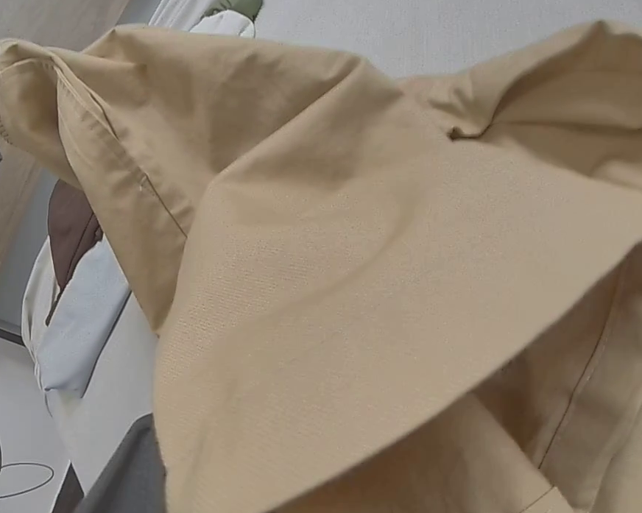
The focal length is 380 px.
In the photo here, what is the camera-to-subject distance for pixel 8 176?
0.685m

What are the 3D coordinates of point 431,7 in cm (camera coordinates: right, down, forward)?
(8.3, -15.4, 22.7)

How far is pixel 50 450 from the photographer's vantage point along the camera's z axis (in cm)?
88.3

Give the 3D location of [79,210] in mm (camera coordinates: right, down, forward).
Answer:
(-340, -63, 467)

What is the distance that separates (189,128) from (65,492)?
1.294 metres

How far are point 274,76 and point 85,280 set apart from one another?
0.393m

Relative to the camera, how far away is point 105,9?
828mm

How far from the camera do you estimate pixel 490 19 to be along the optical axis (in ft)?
0.638

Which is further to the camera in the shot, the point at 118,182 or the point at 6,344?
the point at 6,344

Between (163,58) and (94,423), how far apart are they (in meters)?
0.356

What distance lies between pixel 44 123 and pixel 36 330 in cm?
66.1

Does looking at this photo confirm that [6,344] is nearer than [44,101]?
No

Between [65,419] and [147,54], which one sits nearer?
[147,54]

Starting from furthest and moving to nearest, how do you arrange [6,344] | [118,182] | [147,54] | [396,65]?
[6,344]
[396,65]
[147,54]
[118,182]

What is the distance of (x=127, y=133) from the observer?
0.568ft

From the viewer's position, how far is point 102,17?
824mm

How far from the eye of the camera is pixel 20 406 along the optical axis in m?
0.812

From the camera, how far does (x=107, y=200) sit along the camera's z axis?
0.170m

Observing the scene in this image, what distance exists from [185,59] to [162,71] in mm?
21

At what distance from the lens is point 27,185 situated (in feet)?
2.365

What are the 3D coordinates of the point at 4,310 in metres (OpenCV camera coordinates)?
(-0.769, 0.161, 0.727)

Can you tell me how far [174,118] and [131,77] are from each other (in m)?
0.044

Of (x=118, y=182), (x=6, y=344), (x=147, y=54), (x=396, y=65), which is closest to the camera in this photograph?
(x=118, y=182)
